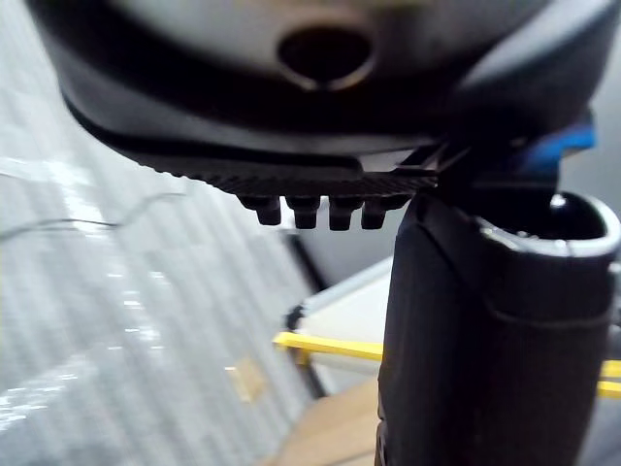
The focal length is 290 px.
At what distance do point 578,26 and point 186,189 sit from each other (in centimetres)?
112.4

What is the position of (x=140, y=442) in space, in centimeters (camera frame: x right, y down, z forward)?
(-37.4, 39.7, 59.1)

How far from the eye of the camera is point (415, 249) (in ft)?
0.22

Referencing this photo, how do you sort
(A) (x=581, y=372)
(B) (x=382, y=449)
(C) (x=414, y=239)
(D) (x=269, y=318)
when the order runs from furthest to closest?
(D) (x=269, y=318) > (B) (x=382, y=449) > (C) (x=414, y=239) > (A) (x=581, y=372)

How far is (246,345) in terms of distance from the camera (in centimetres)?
90.9

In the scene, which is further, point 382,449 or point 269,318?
point 269,318

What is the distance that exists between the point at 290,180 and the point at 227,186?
0.89 inches

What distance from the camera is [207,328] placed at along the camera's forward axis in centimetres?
82.7

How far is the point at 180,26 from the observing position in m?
0.04

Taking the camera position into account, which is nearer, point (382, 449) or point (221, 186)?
point (221, 186)

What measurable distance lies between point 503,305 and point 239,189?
6.8 cm

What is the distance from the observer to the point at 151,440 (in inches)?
24.01

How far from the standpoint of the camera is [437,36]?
0.128 ft

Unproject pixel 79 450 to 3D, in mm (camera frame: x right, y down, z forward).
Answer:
(-438, 363, 511)

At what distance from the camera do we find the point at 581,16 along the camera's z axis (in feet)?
0.12

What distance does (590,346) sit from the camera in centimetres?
4.5

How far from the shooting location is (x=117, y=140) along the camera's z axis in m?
0.05

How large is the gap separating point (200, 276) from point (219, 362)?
0.26 metres

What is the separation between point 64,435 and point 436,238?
2.416ft

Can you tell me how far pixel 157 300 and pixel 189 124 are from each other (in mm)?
822

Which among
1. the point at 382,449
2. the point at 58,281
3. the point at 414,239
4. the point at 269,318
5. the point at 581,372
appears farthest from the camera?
the point at 269,318

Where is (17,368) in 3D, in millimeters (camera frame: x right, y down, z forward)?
(-532, 210, 494)

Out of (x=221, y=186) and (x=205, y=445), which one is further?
(x=205, y=445)
